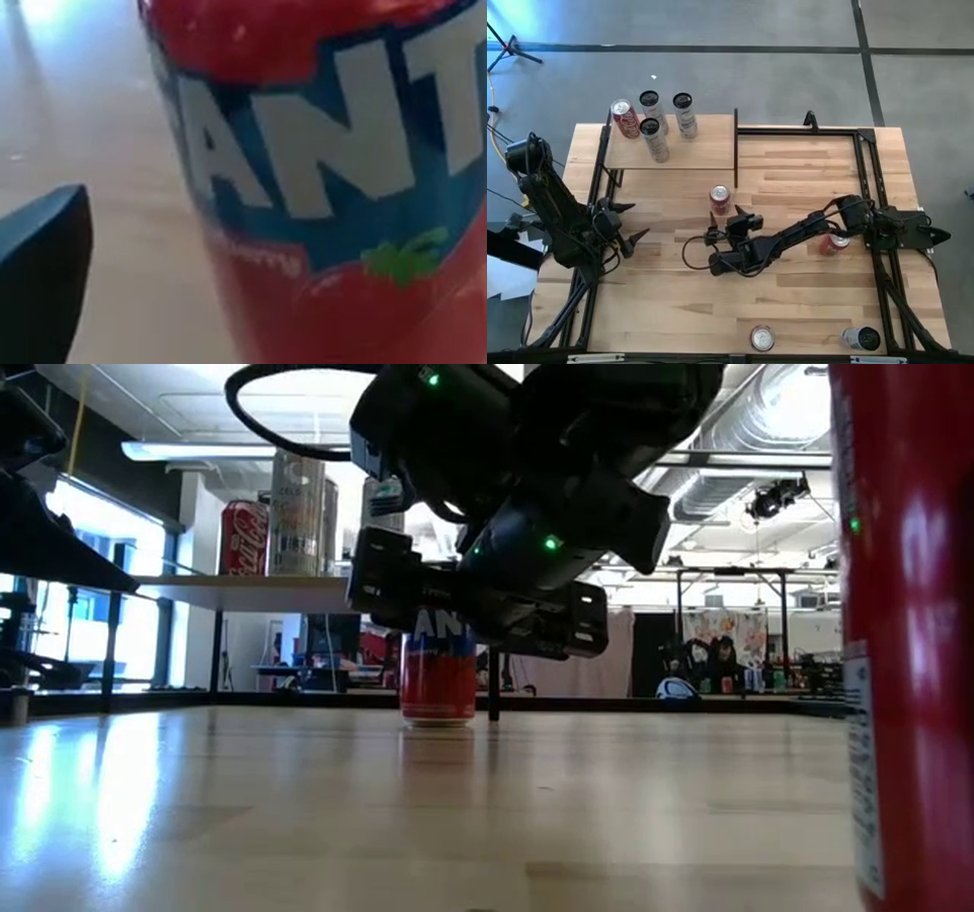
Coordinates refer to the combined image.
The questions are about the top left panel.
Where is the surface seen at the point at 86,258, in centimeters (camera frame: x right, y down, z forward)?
(-2.3, 1.1, 10.6)

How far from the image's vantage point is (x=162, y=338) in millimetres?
200

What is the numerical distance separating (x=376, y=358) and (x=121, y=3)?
28.3cm

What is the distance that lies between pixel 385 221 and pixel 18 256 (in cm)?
6.2

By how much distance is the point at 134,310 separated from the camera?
0.687ft

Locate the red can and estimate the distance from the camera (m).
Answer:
[335, 122], 0.108 m

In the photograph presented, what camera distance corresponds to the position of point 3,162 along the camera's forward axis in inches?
11.02

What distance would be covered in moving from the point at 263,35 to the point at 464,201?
0.05 meters

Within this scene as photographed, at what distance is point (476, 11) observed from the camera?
4.08 inches

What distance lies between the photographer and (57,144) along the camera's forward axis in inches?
11.11

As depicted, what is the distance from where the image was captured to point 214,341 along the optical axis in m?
0.20

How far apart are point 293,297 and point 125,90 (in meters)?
0.19

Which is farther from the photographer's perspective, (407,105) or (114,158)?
(114,158)

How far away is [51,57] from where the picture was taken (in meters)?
0.34

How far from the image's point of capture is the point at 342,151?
111 mm

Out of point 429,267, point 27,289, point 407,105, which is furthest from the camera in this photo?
point 429,267

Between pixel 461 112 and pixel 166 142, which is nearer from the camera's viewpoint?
pixel 461 112

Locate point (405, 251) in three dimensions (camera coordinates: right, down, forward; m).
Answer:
(0.029, 0.012, 0.125)
